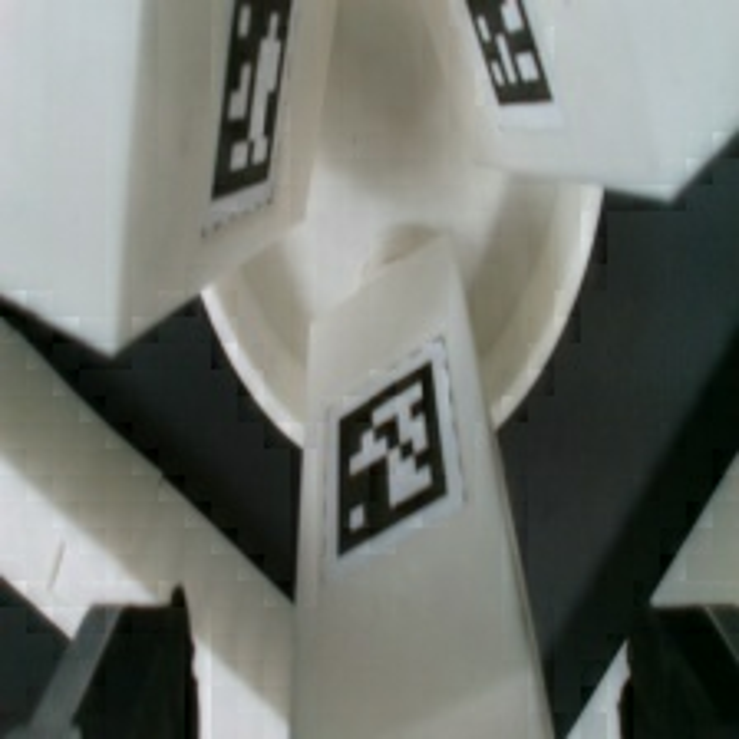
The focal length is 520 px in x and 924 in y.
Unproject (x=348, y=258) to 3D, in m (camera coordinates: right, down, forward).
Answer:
(-0.008, -0.017, 0.152)

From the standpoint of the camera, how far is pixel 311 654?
0.08 m

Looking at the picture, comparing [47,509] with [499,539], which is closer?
[499,539]

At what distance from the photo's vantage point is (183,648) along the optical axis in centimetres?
7.8

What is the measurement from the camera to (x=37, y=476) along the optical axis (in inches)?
5.56

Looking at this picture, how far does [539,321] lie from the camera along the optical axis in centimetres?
13.7

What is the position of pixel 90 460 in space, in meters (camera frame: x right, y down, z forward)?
(-0.084, 0.016, 0.155)

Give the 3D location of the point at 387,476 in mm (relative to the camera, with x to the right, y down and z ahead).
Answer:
(2, 11, 91)

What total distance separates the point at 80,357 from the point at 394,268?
0.11 m

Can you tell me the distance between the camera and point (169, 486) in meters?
0.17

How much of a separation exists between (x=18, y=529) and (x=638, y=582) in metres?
0.19

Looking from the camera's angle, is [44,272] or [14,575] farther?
[14,575]

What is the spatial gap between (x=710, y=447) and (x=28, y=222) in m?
0.18

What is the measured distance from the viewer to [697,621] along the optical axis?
0.247ft

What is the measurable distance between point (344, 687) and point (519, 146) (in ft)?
0.19

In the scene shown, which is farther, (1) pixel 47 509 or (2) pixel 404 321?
(1) pixel 47 509

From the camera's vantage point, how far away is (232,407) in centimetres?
16.7

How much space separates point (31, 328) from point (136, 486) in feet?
0.14

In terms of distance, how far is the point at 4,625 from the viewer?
7.28 inches

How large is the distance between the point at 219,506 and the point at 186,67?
11.9 centimetres

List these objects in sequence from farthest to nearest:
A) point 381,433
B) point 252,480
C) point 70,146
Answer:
point 252,480 > point 381,433 > point 70,146

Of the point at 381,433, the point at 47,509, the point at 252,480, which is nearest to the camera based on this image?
the point at 381,433

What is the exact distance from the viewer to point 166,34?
6.3cm
